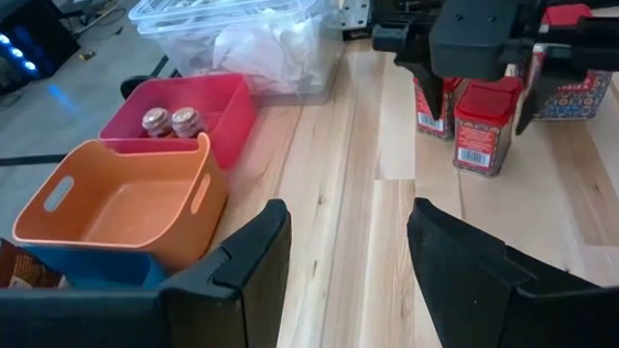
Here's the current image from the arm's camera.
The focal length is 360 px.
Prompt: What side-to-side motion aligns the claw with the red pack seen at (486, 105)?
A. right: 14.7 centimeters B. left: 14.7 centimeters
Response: A

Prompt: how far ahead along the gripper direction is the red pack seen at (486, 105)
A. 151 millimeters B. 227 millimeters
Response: B

